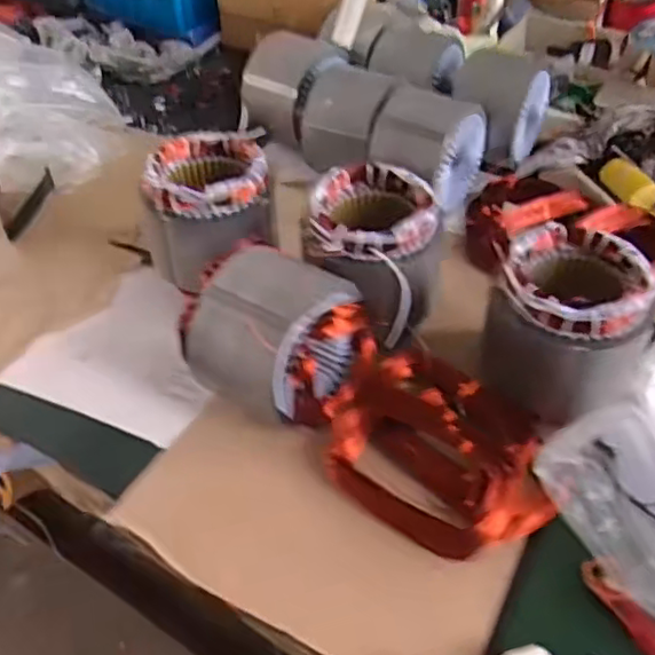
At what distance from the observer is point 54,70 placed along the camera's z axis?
1.216 meters

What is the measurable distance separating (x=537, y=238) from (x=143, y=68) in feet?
3.119

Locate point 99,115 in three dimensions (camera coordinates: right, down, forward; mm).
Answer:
(-383, -357, 1208)

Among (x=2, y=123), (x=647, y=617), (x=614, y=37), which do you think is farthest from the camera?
(x=614, y=37)

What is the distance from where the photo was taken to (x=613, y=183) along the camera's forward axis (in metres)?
1.068

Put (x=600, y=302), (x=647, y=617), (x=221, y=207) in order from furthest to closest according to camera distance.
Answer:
(x=221, y=207), (x=600, y=302), (x=647, y=617)

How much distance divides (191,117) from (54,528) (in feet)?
2.800

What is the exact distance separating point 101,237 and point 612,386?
0.698 metres

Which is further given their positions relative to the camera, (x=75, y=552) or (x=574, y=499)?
(x=75, y=552)

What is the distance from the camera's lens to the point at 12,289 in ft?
3.102

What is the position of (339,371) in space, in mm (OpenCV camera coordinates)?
(13, 47, 769)

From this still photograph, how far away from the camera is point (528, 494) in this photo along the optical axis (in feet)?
2.199

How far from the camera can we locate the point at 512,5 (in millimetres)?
1388

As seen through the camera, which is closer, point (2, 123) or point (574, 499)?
point (574, 499)

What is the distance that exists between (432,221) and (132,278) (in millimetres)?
404

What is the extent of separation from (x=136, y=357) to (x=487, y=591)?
0.460 metres

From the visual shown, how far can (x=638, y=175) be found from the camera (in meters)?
1.034

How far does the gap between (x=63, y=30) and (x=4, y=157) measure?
1.922 feet

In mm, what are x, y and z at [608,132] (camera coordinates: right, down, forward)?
(428, -297, 1072)

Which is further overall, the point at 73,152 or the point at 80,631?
the point at 80,631

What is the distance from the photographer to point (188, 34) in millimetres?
1445

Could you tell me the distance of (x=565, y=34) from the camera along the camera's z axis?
1448 mm

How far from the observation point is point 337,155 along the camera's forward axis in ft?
3.316
